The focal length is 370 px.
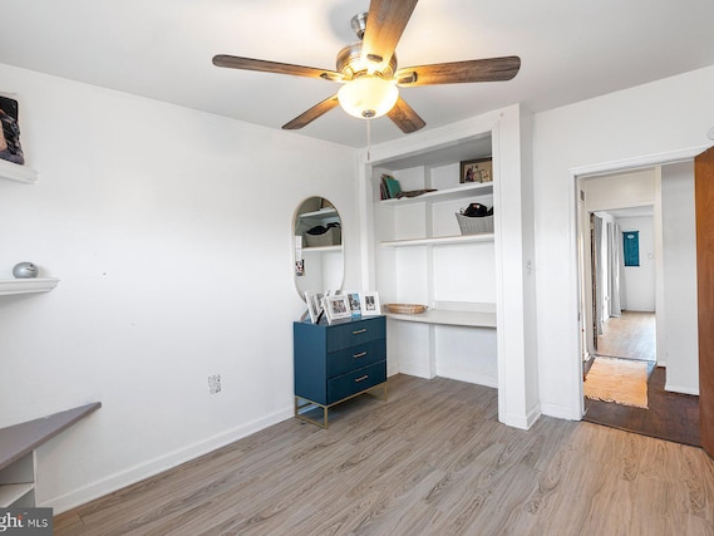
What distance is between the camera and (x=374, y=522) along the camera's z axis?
187 centimetres

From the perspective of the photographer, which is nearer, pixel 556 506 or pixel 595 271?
pixel 556 506

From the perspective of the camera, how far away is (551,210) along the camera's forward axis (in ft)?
9.38

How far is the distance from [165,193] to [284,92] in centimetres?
103

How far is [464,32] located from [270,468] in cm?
275

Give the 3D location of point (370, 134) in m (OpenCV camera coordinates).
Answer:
(0.13, -1.19, 3.28)

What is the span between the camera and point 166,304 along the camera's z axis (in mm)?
2470

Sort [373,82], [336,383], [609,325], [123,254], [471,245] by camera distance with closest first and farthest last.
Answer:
1. [373,82]
2. [123,254]
3. [336,383]
4. [471,245]
5. [609,325]

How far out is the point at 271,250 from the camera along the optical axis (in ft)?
9.97

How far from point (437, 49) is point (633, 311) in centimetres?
899

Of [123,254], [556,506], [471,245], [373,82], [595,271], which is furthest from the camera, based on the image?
[595,271]

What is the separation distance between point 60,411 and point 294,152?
2.37m

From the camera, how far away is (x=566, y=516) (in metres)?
1.82

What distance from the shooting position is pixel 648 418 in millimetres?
2810

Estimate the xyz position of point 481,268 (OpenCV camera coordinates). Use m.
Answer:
(1.28, 0.00, 3.76)

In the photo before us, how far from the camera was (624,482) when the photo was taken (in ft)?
6.73

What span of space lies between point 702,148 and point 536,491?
2.35m

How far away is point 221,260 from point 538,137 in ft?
8.73

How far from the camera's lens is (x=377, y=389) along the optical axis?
3658 millimetres

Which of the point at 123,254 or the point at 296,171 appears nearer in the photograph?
the point at 123,254

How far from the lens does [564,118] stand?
2.80 meters

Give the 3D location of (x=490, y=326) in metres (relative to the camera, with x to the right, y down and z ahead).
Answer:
(1.12, 0.49, 3.05)

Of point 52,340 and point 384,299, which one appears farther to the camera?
point 384,299
